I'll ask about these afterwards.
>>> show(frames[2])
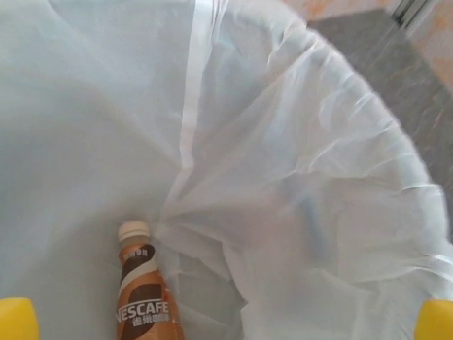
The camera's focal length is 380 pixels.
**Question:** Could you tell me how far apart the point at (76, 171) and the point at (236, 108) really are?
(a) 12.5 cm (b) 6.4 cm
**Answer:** a

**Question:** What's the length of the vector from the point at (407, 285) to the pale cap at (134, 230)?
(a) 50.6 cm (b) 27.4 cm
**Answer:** b

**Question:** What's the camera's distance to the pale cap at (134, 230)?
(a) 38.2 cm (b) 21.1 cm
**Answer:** a

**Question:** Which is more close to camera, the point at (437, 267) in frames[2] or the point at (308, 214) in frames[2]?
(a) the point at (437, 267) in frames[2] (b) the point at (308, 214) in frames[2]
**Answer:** a

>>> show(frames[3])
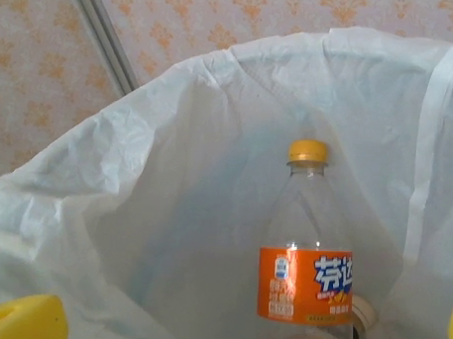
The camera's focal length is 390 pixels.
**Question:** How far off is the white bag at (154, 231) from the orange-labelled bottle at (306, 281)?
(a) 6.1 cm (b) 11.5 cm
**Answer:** b

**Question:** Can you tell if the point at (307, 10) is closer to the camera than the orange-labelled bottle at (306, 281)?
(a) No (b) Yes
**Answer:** a

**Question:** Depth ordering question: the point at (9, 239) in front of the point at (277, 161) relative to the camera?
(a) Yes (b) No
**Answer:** a

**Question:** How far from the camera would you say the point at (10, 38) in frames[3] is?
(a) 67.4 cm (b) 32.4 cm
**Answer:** a

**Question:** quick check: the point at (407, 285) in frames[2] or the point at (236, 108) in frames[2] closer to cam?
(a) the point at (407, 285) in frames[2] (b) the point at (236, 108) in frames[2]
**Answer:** a

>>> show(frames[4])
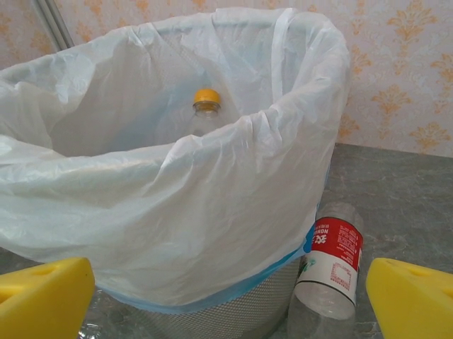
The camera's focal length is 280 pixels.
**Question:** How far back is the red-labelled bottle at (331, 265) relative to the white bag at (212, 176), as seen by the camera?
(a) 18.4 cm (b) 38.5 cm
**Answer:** a

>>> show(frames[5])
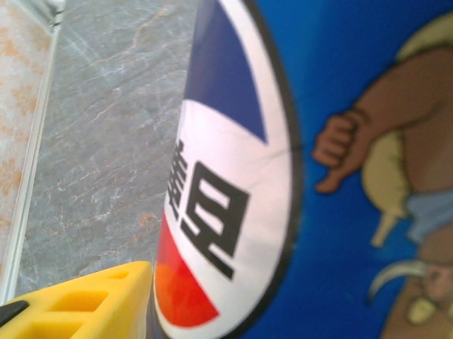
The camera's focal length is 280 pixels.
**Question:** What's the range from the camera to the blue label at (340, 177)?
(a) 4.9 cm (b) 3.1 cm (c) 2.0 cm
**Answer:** a

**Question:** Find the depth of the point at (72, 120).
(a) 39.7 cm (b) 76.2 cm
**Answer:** a

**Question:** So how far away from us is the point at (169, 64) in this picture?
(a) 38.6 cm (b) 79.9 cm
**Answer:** a

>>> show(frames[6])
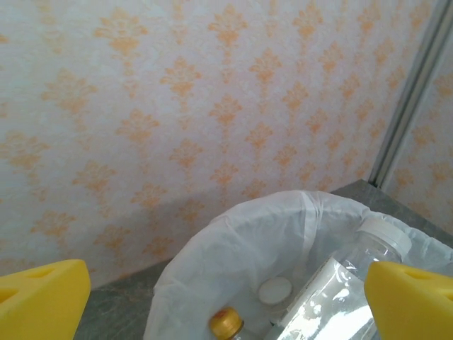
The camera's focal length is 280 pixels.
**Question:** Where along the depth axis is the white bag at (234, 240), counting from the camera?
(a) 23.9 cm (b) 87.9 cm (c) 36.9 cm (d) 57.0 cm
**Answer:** a

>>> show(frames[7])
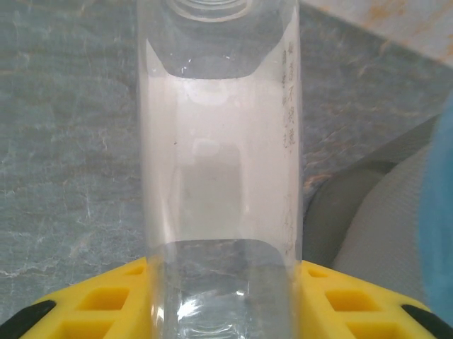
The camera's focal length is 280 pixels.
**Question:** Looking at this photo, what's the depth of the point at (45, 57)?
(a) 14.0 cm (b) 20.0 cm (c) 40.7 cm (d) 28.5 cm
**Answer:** d

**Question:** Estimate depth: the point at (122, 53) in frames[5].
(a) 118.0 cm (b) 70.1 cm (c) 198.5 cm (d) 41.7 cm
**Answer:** d

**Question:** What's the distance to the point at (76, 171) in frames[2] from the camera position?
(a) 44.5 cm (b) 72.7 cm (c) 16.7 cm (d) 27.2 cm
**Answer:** d

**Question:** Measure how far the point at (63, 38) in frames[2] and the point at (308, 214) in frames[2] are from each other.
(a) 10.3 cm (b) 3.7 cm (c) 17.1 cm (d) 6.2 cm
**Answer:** c

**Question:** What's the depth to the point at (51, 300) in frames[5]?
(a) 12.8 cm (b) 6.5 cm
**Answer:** b

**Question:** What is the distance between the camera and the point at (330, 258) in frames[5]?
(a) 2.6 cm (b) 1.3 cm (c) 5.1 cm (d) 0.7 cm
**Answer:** c

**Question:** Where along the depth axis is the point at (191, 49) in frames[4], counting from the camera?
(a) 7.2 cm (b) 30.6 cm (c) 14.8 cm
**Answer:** b

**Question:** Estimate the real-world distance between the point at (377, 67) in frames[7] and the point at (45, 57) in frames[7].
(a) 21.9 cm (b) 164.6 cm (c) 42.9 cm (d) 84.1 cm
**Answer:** c

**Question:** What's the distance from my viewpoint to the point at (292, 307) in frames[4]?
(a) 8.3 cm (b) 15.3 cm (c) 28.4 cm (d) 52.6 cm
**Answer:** c

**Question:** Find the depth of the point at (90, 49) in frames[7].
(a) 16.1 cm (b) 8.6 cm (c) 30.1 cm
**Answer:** c

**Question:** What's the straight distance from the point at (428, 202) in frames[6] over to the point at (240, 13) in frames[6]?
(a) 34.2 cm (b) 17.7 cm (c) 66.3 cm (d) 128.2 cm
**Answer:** c

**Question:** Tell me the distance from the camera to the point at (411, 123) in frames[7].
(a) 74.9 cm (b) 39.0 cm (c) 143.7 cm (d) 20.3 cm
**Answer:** b

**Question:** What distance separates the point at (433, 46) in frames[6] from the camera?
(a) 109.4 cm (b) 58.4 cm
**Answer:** b

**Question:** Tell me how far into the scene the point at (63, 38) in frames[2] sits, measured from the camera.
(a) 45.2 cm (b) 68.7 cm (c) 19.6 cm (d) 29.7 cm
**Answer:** c

